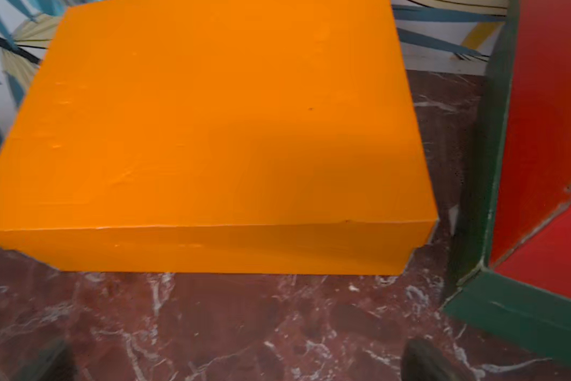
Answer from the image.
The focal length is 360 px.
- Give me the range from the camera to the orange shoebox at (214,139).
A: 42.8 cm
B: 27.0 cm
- B
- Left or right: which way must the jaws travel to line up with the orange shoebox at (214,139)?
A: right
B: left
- B
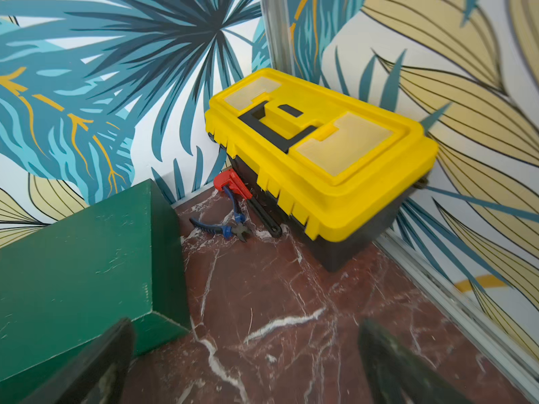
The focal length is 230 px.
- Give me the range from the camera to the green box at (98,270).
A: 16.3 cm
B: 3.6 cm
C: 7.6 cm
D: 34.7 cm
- D
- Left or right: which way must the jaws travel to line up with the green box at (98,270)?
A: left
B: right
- A
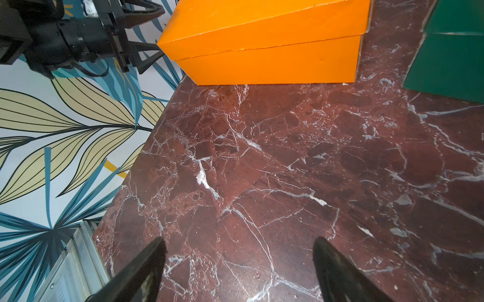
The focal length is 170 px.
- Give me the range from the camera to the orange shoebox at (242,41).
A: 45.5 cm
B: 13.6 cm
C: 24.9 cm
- C
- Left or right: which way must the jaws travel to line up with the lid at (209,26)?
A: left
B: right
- A
